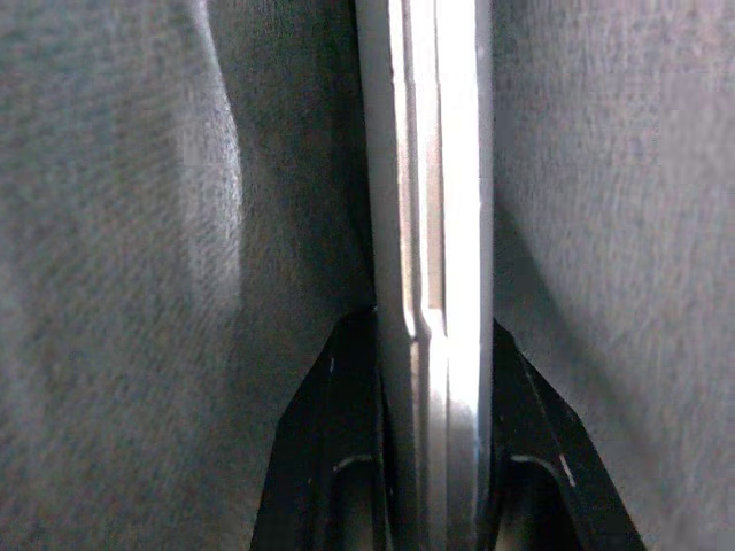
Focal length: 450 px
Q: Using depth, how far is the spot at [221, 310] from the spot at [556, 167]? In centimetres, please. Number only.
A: 5.9
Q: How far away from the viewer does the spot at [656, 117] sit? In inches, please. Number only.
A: 2.6
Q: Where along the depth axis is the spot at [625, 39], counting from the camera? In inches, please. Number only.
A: 2.5
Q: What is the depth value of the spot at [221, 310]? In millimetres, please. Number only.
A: 73
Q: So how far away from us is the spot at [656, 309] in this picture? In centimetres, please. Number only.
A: 7.3
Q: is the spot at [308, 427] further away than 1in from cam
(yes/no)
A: Yes
